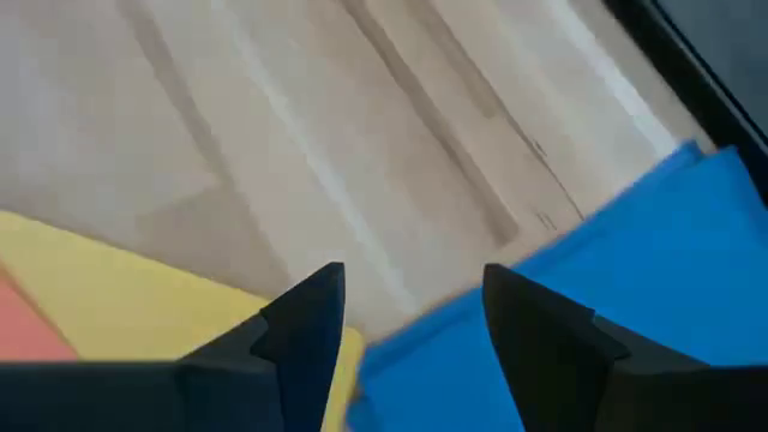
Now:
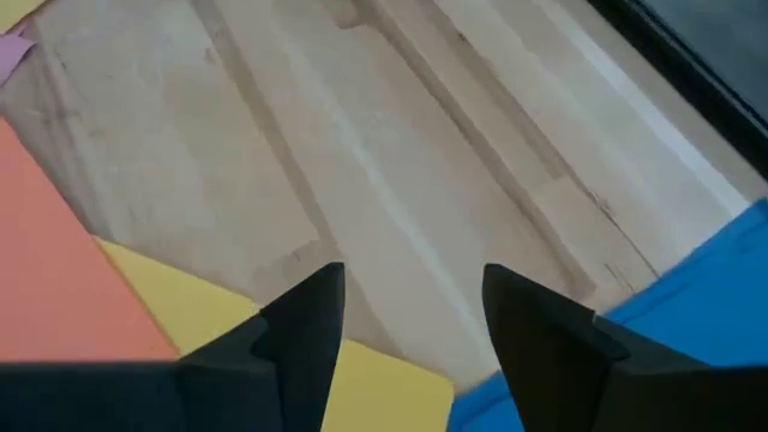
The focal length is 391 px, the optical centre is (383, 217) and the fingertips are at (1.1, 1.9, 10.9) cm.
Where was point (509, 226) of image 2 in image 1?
[433, 166]
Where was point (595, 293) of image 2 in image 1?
[519, 235]
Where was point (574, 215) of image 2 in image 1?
[503, 155]
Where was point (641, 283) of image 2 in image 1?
[566, 225]
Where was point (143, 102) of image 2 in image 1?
out of view
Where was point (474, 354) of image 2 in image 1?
[388, 303]
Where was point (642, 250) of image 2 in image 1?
[569, 190]
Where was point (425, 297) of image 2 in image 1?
[336, 244]
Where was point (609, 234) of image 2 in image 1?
[536, 174]
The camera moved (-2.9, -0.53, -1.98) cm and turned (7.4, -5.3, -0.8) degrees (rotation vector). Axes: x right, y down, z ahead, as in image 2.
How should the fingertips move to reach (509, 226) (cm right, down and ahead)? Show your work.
Match in image 1: (433, 166)
Lens distortion: small
Without the rotation = (433, 166) rotated by (-7.4, 5.3, 0.8) degrees = (470, 217)
Parallax in x = 470 - 509 = -39 px
Pixels from centre = 470 - 383 = 87 px
Depth = (focal length * move right - pixels from centre * move ahead) / parallax = (391 * (-2.9) - 87 * (-1.98)) / (-39) = (-1133.9 - (-172.26)) / (-39) = -961.64 / (-39) = 24.7 cm
Right of the camera = (x - centre x) * depth / focal length = (509 - 383) * 24.7 / 391 = 8.0 cm
Down from the camera = (y - centre y) * depth / focal length = (226 - 217) * 24.7 / 391 = 0.6 cm
Offset = (right, down, depth) - fingertips = (8.0, 0.6, 24.7) - (1.1, 1.9, 10.9) = (6.9, -1.3, 13.8) cm
Would closing now pinch that exact spot? no
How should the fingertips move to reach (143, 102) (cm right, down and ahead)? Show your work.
Match in image 1: out of view, so can't triangulate
Depth ~ 23.9 cm
Right of the camera ~ -14.9 cm
Down from the camera ~ -7.1 cm
Offset = (right, down, depth) - fingertips = (-14.9, -7.1, 23.9) - (1.1, 1.9, 10.9) = (-16.0, -9.0, 13.0) cm
Would closing now pinch that exact spot? no
